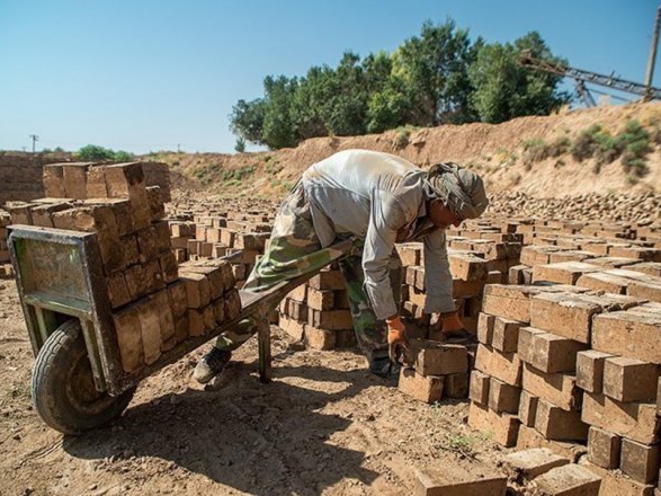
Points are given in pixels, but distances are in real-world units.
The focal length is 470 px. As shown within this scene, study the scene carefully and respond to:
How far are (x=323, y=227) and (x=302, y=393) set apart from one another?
1308mm

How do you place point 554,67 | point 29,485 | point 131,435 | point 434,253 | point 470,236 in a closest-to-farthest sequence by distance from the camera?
point 29,485, point 131,435, point 434,253, point 470,236, point 554,67

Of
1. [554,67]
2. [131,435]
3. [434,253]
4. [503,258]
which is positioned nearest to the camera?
[131,435]

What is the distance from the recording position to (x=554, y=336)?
2663mm

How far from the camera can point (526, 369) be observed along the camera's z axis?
2.82m

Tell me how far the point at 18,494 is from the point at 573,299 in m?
3.23

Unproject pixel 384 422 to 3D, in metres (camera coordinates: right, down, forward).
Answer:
(0.36, 1.17, 3.16)

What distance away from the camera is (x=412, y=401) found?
3.47m

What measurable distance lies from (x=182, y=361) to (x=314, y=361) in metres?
1.16

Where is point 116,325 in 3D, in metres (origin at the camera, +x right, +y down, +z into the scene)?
(-1.18, 0.43, 2.54)

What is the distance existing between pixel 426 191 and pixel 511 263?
1837 mm

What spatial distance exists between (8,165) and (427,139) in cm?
2008

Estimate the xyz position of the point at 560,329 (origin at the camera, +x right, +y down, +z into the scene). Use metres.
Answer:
(1.28, 0.46, 2.67)

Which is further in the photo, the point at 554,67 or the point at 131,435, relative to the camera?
the point at 554,67

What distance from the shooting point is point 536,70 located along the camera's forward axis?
30.6m

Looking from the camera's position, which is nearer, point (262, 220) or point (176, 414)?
point (176, 414)

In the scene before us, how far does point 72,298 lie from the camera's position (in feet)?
8.66

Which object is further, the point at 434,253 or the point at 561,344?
the point at 434,253

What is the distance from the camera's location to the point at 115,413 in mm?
2971

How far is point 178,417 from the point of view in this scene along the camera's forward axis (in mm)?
3123

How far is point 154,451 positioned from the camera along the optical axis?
2.73 m

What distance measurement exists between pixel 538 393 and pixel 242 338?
2.14 m

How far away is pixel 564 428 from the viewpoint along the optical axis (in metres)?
2.65
